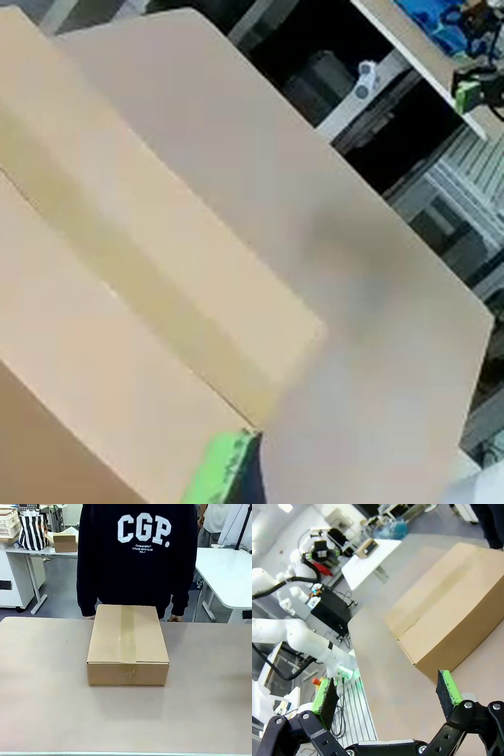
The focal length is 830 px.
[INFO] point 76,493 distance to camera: 434 mm
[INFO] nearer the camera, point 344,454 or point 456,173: Point 344,454
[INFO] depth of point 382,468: 755 mm
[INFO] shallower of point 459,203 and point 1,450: Point 1,450
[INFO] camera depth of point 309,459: 708 mm
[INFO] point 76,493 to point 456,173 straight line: 1479 mm
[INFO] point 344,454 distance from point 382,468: 46 mm
